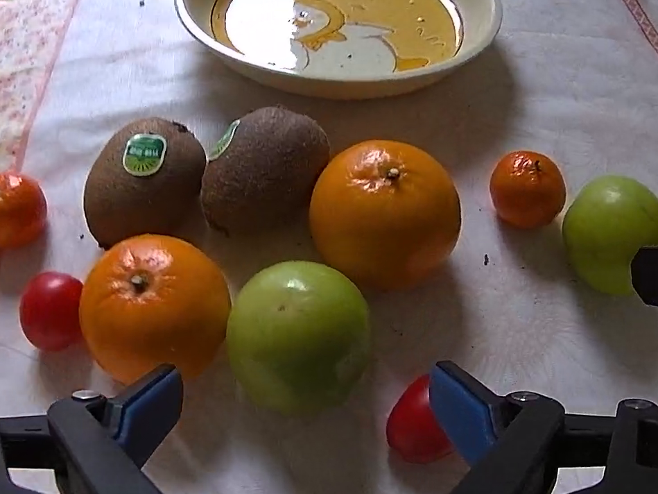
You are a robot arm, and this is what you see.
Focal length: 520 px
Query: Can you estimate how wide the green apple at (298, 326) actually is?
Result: My estimate is 4.9 centimetres.
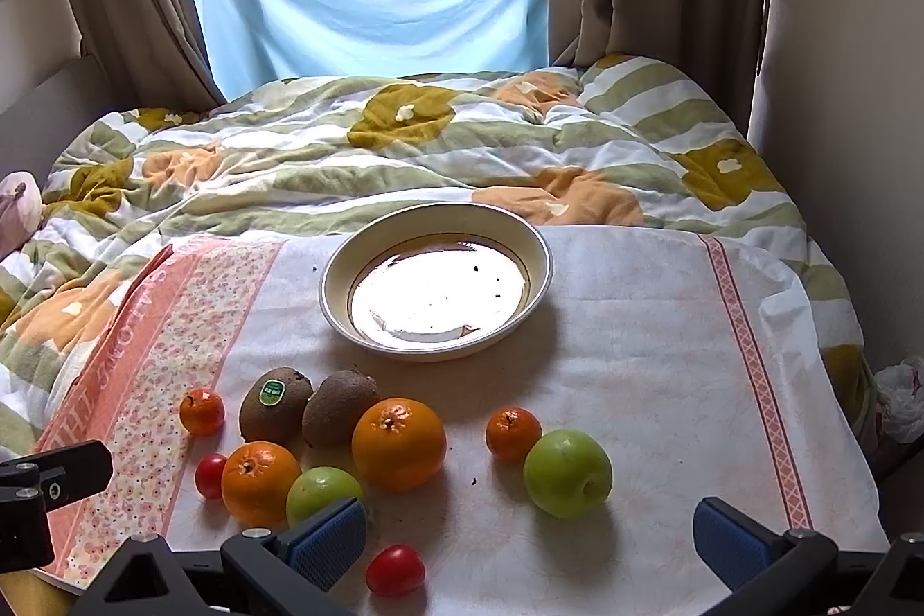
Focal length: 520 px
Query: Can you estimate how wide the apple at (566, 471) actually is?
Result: My estimate is 5.2 centimetres.
